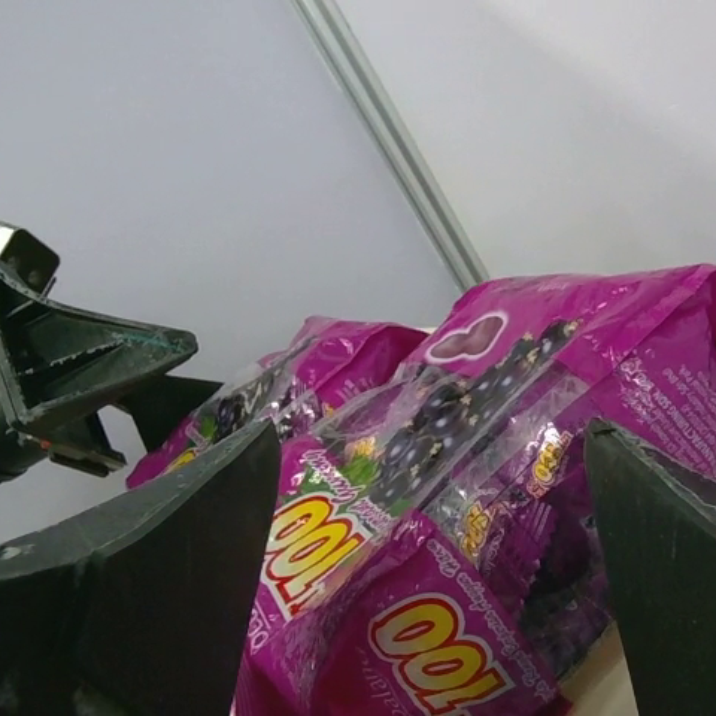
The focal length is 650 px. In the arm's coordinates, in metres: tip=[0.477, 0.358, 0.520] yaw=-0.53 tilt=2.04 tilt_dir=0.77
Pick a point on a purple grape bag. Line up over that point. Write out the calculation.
Purple grape bag: at (340, 357)
Where the gripper would land: (462, 486)
Error right in the image ≈ -0.051 m
Error up in the image ≈ 0.134 m
Image right, in the arm's axes = (cos(yaw), sin(yaw)) = (cos(-0.53), sin(-0.53)) = (0.863, -0.506)
Image up, in the arm's axes = (-sin(yaw), cos(yaw)) = (0.506, 0.863)
Move = error right × image right + error up × image up = -0.051 × (0.863, -0.506) + 0.134 × (0.506, 0.863) = (0.024, 0.141) m
New position = tip + move = (0.477, 0.358) + (0.024, 0.141) = (0.501, 0.499) m
Distance to move = √(0.024² + 0.141²) = 0.143 m
Lined up before the move (within 0.02 m)? 0.143 ≥ 0.02, so no
